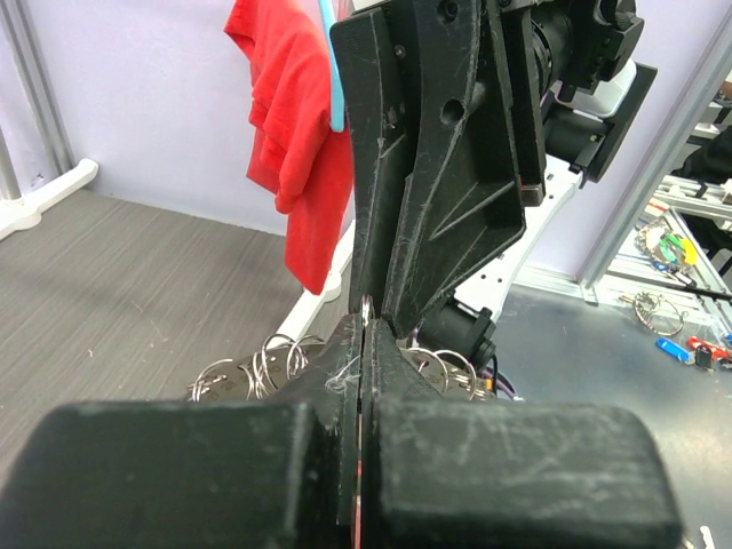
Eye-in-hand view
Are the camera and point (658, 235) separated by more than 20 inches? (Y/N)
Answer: Y
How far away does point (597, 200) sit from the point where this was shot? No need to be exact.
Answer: 28 inches.
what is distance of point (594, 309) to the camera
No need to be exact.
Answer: 30 inches from the camera.
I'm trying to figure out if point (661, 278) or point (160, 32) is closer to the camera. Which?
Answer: point (160, 32)
